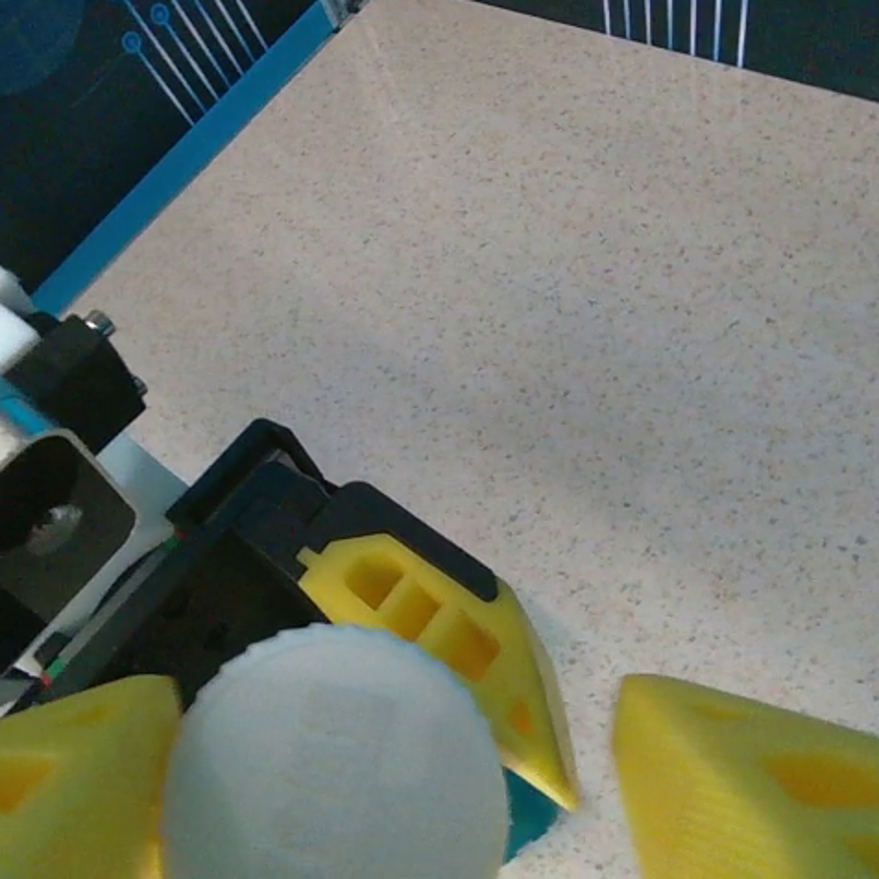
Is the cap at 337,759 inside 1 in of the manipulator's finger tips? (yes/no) yes
